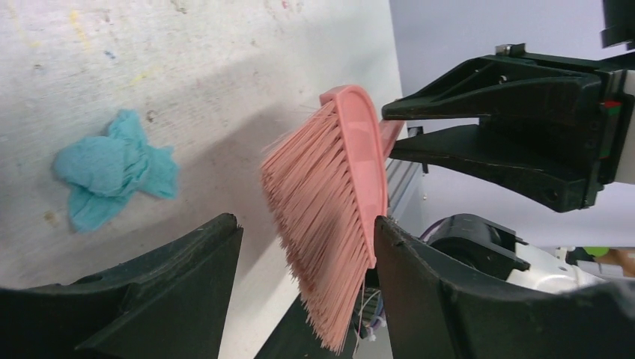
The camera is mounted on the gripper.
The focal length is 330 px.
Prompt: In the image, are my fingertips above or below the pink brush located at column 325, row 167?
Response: Below.

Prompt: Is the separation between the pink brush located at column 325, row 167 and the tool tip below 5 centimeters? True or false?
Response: True.

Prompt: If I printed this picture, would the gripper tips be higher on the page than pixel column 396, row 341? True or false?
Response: True.

